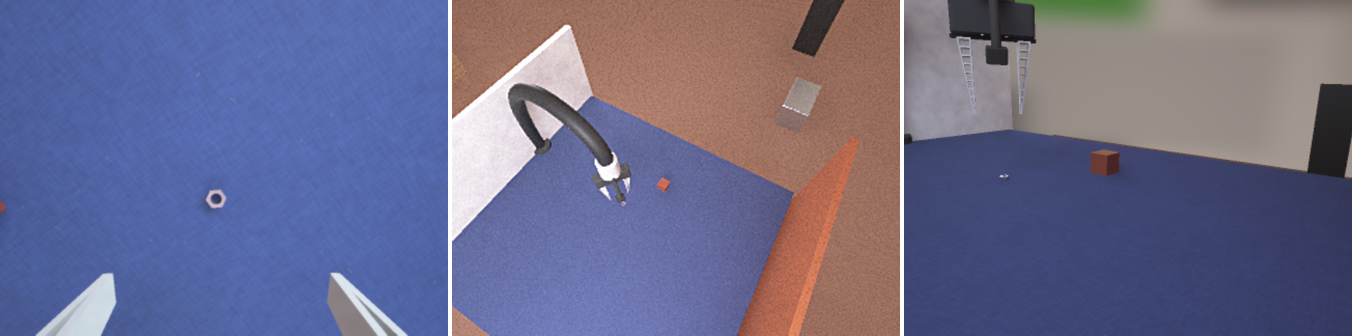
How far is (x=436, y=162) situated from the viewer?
0.191 metres

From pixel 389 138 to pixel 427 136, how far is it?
27 millimetres

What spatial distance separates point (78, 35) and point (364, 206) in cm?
23.3

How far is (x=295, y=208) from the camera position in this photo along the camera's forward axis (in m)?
0.197

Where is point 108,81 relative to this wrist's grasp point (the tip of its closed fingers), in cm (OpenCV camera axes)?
(-7.7, -9.7, 9.4)

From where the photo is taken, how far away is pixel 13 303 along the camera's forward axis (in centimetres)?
21.0

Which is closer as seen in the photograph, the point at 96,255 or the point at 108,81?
the point at 108,81

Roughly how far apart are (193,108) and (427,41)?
163mm

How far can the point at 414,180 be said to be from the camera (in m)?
0.194

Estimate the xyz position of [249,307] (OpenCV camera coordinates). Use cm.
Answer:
(2.0, 11.3, 21.3)

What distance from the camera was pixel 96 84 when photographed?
17.8 cm

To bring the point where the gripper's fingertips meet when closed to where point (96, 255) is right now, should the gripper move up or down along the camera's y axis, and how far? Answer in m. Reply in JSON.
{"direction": "down", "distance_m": 0.030}

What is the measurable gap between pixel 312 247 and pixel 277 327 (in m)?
0.076

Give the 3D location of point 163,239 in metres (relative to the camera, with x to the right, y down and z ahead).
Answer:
(-0.046, 0.055, 0.201)

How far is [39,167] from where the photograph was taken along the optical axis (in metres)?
0.189

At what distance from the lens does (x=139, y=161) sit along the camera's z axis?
0.619 feet

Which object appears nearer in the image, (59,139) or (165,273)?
(59,139)

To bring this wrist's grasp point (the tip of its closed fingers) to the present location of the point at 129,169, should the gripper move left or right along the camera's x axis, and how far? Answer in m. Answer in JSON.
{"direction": "left", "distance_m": 0.068}

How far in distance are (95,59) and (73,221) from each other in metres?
0.117

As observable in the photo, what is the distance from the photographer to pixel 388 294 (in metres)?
0.212

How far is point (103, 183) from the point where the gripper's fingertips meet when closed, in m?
0.142

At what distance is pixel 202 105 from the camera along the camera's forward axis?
181 millimetres

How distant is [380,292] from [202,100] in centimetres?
20.5

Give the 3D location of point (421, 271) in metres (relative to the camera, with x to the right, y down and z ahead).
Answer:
(0.156, 0.082, 0.209)
